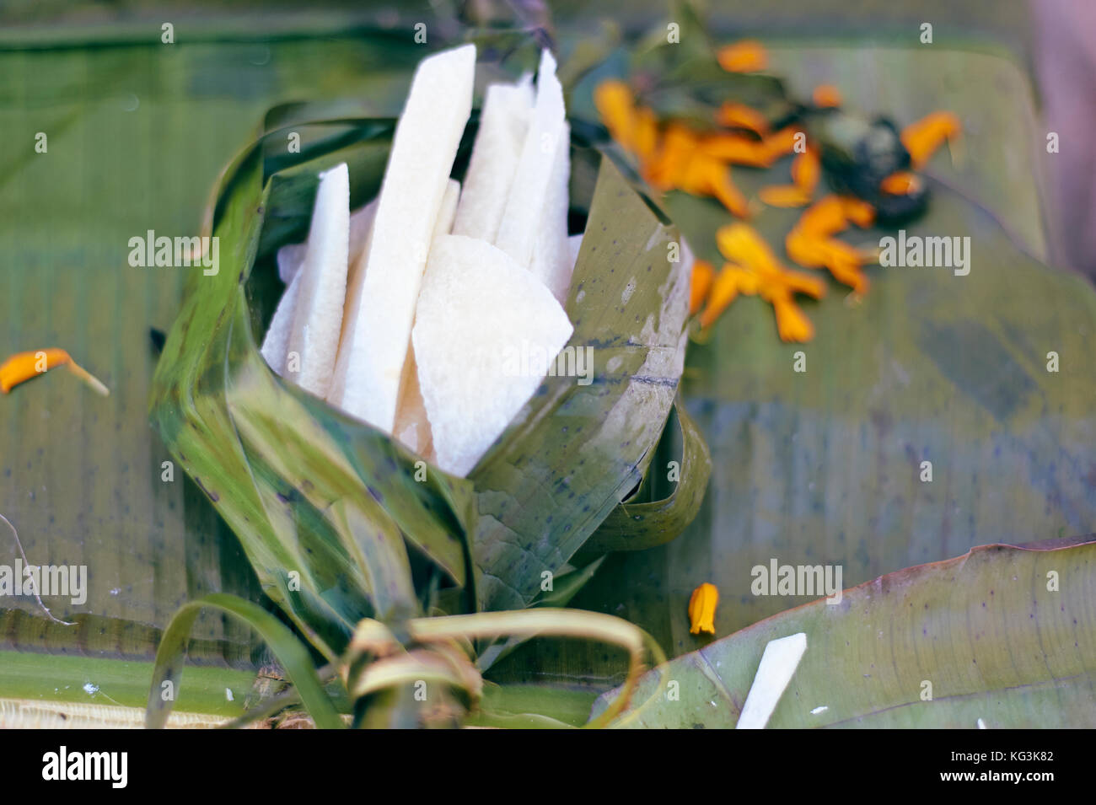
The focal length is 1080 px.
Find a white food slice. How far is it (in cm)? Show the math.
Location: (404, 238)
Opposite edges: (357, 416), (449, 51)
Apparent span = sqrt((449 - 357)**2 + (416 - 51)**2) = 376 px
Real span ~ 7.9 cm
Distance from the camera = focal length * real span / apparent span = 1080 * 7.9 / 376 = 22.7 cm
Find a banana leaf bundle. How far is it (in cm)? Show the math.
Location: (386, 493)
Opposite edges: (171, 449), (679, 410)
Apparent span = sqrt((679 - 171)**2 + (449 - 410)**2) = 509 px
Real span ~ 10.4 cm
Distance from the camera = focal length * real span / apparent span = 1080 * 10.4 / 509 = 22.1 cm
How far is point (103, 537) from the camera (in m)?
0.25
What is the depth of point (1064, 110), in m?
0.29
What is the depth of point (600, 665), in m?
0.24
